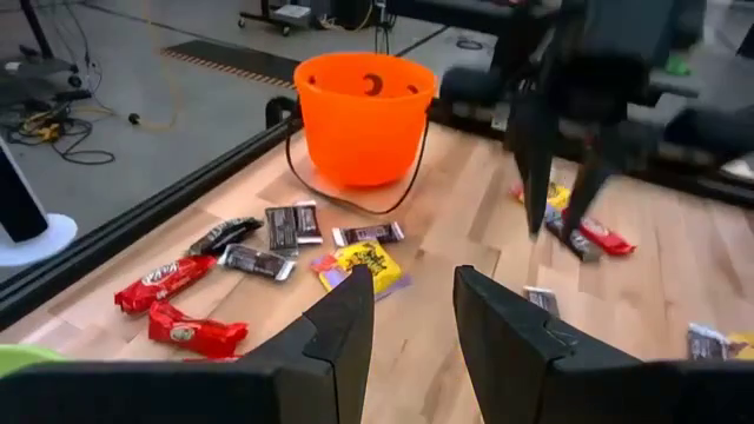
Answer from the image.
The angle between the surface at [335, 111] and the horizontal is 81°.
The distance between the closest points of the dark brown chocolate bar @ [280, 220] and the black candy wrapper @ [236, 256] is 0.5 inches.
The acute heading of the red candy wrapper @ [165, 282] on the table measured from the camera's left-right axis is 52°.
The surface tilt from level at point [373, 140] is 82°.
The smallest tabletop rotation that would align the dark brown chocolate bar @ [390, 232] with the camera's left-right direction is 13°.
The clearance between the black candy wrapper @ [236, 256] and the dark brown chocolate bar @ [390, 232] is 2.2 inches.
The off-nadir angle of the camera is 51°.
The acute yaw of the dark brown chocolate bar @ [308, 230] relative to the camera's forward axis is 19°.
